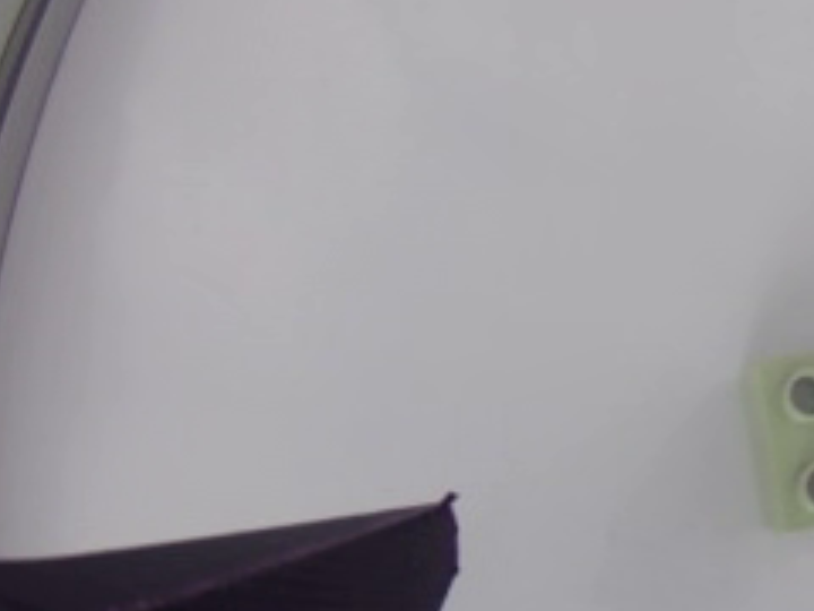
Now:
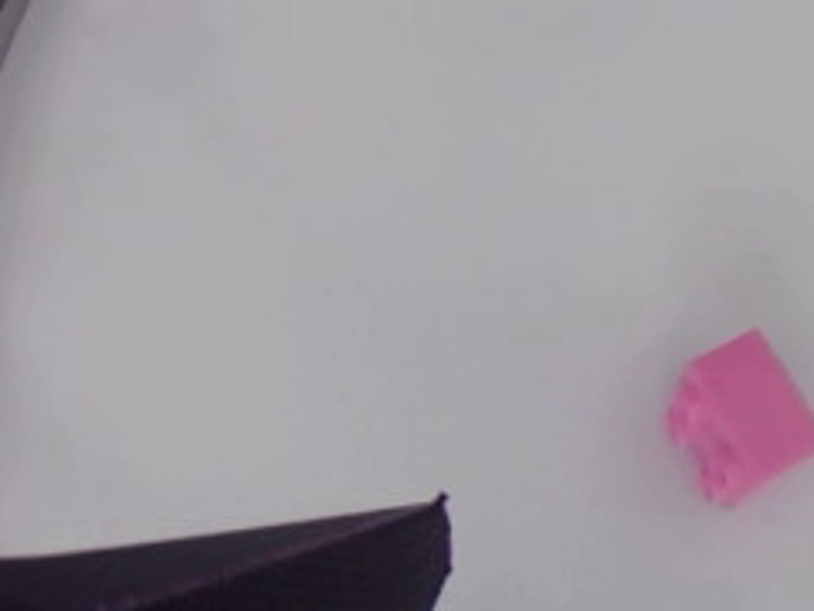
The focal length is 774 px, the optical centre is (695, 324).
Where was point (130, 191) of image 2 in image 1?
[277, 156]
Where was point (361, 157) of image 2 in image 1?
[617, 166]
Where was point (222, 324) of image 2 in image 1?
[406, 383]
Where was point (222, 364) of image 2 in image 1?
[404, 442]
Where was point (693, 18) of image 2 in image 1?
out of view
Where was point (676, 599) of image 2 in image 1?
out of view
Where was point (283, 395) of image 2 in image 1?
[490, 501]
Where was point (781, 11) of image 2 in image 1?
out of view
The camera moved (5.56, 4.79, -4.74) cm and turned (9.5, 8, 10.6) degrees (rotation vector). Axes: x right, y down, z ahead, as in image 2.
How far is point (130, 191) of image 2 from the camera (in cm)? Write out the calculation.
In image 1: (277, 156)
Lens distortion: too large to triangulate
Depth by eye ≈ 19.2 cm
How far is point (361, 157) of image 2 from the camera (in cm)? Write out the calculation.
In image 1: (617, 166)
Lens distortion: too large to triangulate
Depth by eye ≈ 20.9 cm
